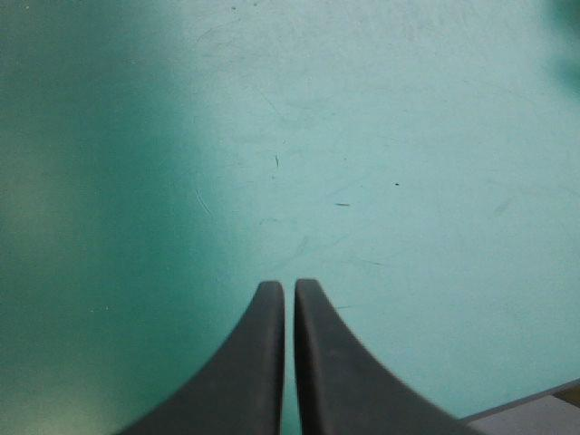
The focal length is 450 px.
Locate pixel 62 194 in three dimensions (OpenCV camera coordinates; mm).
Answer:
(-135, -1, 273)

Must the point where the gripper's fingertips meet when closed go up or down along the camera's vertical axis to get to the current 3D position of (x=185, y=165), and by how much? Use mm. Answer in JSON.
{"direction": "up", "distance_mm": 51}

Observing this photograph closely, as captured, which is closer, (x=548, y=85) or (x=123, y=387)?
(x=123, y=387)

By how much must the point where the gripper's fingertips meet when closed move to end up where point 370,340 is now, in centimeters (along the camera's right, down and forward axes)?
(4.4, 4.7, 12.2)

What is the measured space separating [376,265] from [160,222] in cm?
13.0

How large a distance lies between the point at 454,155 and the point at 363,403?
0.845 feet

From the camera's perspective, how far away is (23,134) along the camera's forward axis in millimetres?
290

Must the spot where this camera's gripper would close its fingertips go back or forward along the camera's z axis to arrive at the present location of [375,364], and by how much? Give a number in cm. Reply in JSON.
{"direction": "back", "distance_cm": 4.2}

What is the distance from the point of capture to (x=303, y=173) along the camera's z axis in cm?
28.6

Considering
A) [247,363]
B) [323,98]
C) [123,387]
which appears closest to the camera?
[247,363]

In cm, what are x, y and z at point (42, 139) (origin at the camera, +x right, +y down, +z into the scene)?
(-15.6, -3.6, 28.9)

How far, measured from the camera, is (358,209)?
0.276 metres

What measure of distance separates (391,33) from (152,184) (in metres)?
0.209

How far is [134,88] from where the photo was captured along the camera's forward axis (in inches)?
12.18

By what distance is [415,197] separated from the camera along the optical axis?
11.08 inches

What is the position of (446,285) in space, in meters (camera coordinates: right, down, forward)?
(0.091, 0.052, 0.257)

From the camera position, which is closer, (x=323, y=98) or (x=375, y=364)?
(x=375, y=364)

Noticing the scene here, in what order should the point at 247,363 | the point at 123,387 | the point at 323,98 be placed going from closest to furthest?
the point at 247,363
the point at 123,387
the point at 323,98

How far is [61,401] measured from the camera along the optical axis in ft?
0.735

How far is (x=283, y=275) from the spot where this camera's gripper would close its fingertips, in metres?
0.137

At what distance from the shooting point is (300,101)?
311mm

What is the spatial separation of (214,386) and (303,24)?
0.316m

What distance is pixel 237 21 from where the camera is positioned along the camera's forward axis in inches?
13.45

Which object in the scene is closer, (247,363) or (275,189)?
(247,363)

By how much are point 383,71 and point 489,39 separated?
9.0cm

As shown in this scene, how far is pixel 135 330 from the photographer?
240mm

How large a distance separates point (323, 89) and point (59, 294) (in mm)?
210
